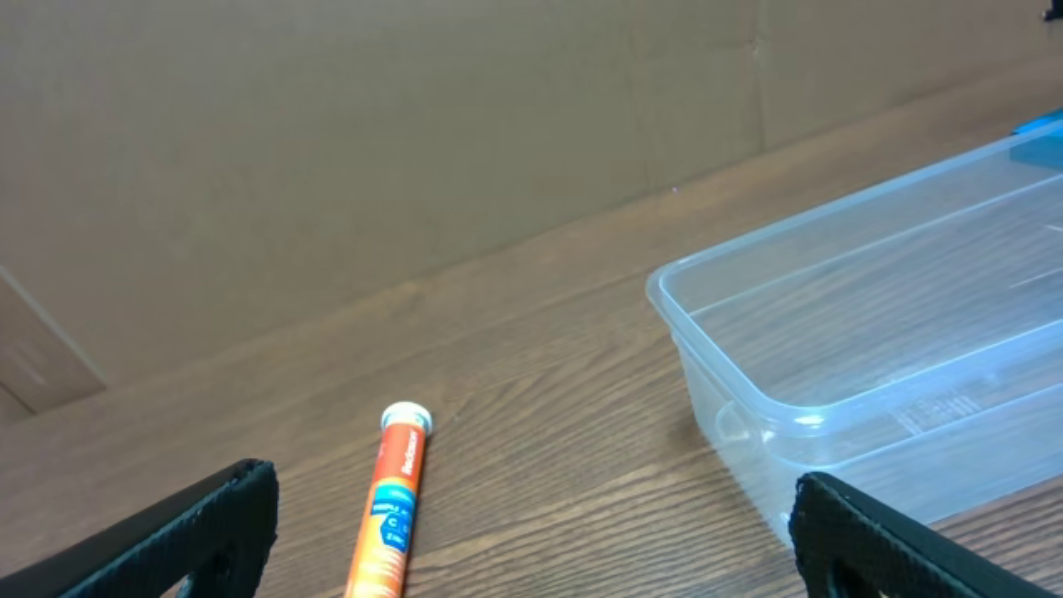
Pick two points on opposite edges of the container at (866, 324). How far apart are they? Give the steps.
Actual size ≈ 15.6 cm
Opposite edges: (851, 197), (965, 509)
Size in the image = √((965 - 851)² + (509 - 197)²) = 332 px
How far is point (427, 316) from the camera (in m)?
0.54
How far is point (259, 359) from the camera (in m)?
0.56
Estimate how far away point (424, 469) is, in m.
0.35
